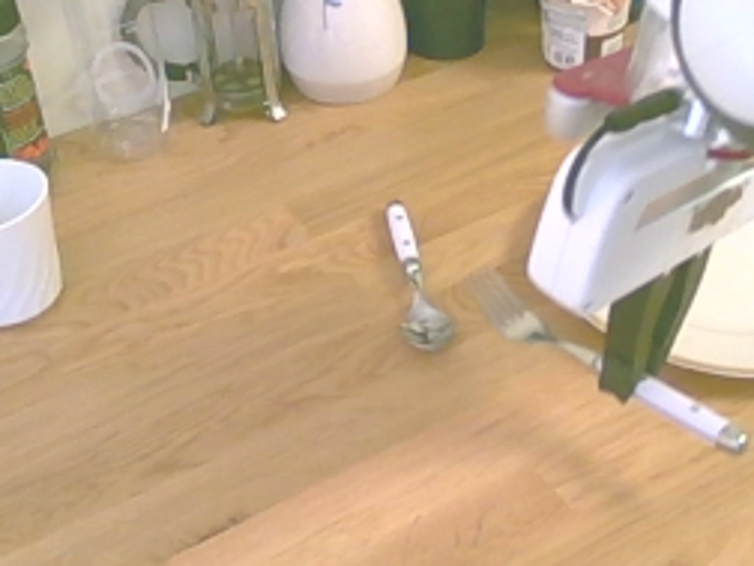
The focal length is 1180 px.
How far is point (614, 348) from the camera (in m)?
0.626
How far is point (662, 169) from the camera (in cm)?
51.3
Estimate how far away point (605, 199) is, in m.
0.496
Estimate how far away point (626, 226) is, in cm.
51.3
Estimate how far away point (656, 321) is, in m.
0.605
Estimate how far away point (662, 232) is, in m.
0.542
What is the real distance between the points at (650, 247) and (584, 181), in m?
0.063
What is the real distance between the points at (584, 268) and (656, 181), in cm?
4.9
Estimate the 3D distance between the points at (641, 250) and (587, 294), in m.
0.037
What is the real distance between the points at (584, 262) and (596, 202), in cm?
2.7
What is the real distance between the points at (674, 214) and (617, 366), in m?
0.121
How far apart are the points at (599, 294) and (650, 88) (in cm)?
9.5
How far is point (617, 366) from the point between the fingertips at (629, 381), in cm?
2.1
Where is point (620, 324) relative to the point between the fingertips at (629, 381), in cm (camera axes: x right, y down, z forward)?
-1.0, -3.4, -3.4
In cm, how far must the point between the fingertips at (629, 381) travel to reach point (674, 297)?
6.4
